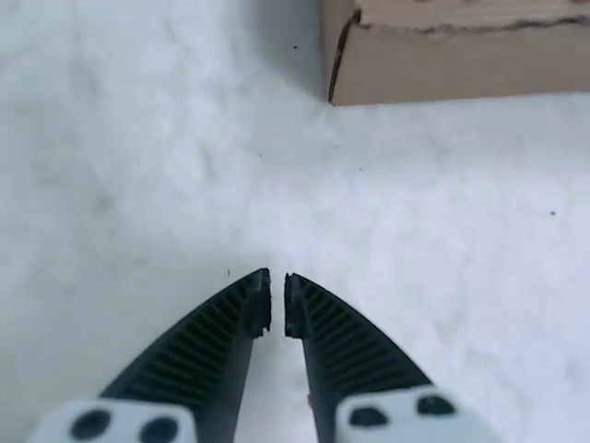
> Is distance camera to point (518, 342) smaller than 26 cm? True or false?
True
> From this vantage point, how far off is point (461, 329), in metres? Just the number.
0.173
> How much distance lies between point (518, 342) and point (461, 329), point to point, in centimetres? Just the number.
2.4
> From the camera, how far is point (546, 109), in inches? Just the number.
7.2
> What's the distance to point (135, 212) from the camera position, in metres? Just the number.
0.172
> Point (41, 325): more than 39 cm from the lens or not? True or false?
False
